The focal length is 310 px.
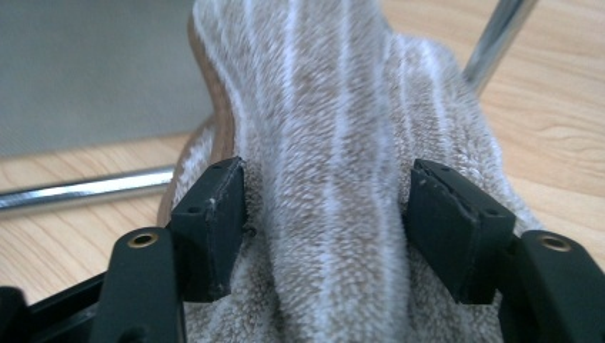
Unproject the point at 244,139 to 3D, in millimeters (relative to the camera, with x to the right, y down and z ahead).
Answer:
(-19, -11, 102)

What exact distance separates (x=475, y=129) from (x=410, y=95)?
0.028 m

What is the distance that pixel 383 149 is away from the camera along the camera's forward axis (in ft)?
0.307

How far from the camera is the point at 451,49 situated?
0.181 metres

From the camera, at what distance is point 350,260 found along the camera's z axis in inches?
3.01

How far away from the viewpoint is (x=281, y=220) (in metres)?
0.083

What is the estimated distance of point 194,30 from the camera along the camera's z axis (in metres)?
0.125

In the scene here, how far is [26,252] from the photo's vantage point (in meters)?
0.113

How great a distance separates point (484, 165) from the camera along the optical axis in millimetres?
106

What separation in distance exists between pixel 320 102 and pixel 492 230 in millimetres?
56

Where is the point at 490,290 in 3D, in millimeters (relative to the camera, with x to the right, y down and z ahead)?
(42, 27, 69)

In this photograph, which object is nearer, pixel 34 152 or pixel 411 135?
pixel 411 135

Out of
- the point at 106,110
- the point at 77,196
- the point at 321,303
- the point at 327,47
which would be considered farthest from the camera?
the point at 106,110

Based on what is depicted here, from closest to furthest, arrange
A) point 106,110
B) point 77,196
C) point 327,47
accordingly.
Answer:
point 327,47
point 77,196
point 106,110

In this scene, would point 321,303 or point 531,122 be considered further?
point 531,122

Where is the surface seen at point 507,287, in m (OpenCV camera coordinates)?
(0.043, 0.024, 0.064)

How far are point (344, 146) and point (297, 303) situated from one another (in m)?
0.044

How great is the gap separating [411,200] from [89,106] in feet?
0.510

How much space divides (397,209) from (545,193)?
8.6cm

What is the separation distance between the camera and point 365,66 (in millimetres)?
101

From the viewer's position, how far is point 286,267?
0.255 feet

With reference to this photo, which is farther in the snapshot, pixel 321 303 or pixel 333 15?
pixel 333 15
